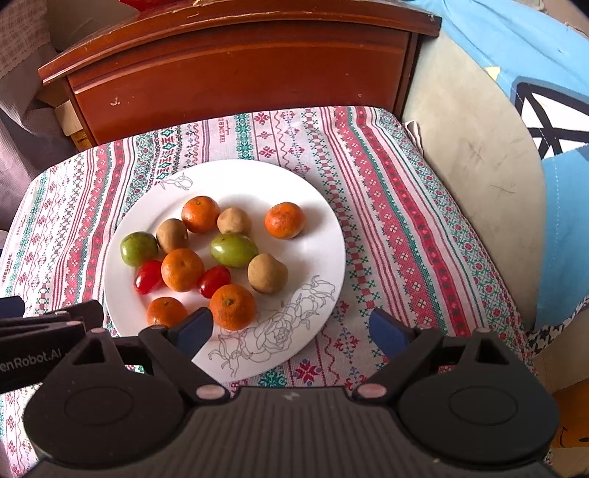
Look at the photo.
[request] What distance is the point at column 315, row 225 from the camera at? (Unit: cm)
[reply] 22.9
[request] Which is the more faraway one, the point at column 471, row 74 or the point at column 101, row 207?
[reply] point at column 101, row 207
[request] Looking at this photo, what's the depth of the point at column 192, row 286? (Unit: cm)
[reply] 19.4
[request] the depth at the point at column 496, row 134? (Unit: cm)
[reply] 18.3
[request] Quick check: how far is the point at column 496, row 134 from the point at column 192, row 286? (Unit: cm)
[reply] 29.3
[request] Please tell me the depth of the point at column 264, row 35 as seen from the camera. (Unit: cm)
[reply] 23.3
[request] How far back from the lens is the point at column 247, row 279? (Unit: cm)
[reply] 20.7
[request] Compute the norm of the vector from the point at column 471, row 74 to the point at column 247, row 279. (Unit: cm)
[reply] 29.3
